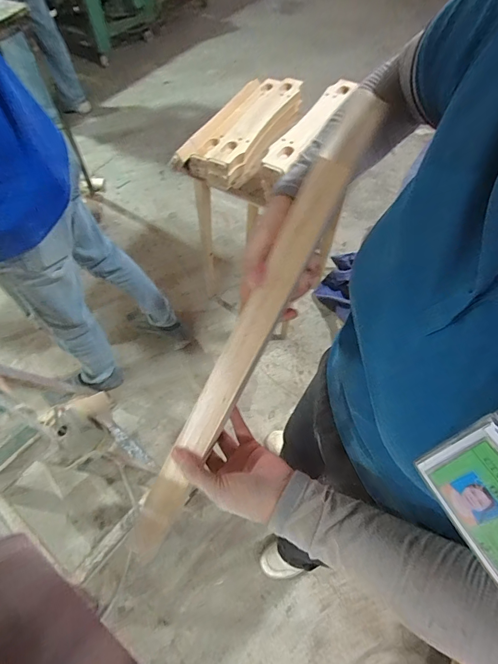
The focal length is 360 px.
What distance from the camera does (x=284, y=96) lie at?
3.617ft

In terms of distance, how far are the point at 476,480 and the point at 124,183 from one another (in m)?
2.283

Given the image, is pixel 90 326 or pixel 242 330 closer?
pixel 242 330

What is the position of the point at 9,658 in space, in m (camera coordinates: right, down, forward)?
(-0.160, 0.218, 0.240)

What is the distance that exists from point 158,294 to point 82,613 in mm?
1063

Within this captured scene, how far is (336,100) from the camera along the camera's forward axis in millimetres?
1062

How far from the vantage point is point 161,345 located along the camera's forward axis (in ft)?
4.893

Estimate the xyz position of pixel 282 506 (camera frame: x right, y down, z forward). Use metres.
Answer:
(0.030, 0.157, 0.323)

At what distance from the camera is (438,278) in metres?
0.229

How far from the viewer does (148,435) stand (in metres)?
1.267

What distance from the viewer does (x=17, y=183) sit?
24.69 inches

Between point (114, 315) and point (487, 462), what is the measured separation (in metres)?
1.499

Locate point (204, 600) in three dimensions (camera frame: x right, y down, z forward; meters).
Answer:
(-0.128, 0.775, 1.037)

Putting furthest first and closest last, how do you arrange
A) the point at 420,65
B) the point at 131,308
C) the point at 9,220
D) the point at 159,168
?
the point at 159,168
the point at 131,308
the point at 9,220
the point at 420,65

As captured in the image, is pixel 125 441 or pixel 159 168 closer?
pixel 125 441

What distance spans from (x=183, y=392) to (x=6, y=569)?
1.108 m

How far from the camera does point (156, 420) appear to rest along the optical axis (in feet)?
4.300

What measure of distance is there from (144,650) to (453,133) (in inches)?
51.51

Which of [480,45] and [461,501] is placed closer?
[461,501]

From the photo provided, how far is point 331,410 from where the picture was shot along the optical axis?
1.366 ft

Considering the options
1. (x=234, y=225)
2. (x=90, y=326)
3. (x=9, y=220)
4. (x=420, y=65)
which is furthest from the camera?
(x=234, y=225)

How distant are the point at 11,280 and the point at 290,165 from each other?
0.659 meters

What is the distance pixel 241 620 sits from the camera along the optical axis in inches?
40.07
